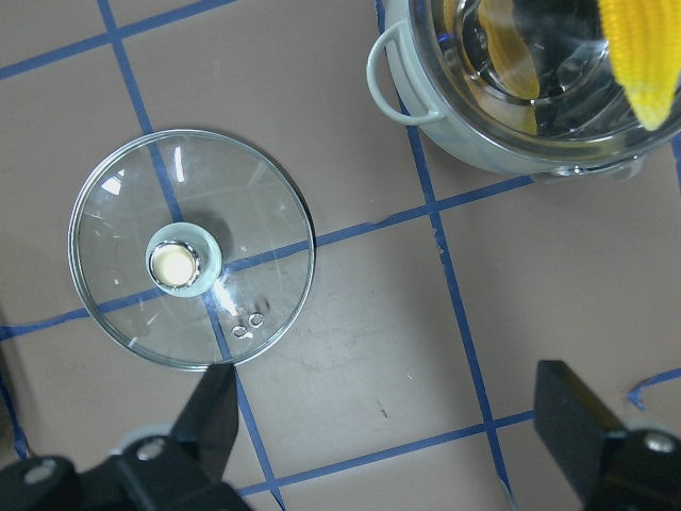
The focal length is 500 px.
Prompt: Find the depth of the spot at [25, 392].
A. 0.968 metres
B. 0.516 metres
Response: B

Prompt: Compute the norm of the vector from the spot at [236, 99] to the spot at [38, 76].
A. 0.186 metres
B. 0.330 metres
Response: A

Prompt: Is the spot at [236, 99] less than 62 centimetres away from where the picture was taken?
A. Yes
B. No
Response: A

